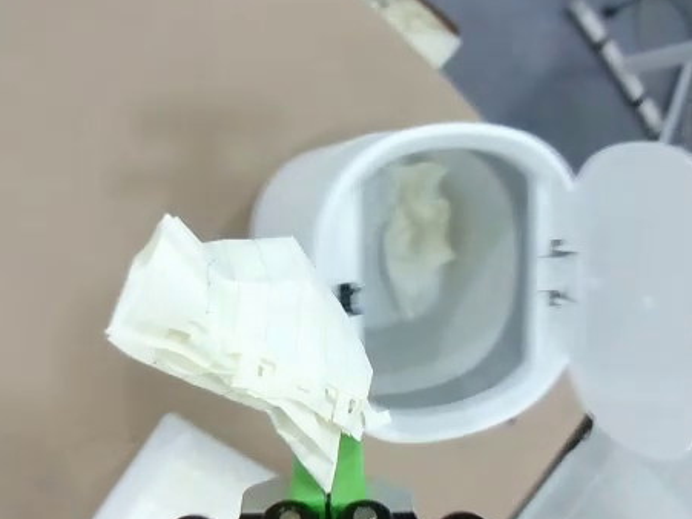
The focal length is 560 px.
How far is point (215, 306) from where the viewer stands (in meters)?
0.11

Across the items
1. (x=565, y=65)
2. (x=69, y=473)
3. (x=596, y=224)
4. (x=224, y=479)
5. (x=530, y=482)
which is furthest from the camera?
(x=565, y=65)

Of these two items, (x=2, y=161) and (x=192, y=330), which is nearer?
(x=192, y=330)

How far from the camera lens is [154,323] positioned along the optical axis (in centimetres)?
10.4

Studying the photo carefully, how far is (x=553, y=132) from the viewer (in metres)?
1.47

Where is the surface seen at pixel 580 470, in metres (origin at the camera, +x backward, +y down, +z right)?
(-1.441, 0.605, 0.686)

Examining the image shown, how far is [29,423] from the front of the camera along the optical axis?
0.29m

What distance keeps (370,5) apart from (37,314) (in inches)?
11.05

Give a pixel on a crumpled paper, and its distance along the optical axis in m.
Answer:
(244, 330), 0.109 m

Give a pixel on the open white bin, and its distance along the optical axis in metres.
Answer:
(442, 286), 0.349 metres

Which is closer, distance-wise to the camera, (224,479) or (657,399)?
(657,399)

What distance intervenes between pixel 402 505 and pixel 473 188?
0.750 ft

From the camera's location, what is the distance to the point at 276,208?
27.8 cm

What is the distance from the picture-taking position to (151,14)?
11.53 inches

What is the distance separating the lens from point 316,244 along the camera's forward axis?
201mm

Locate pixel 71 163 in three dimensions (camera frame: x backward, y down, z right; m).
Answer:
(-0.289, -0.056, -0.156)

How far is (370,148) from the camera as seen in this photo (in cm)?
20.4

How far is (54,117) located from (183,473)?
234 millimetres

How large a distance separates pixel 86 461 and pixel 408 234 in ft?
0.82
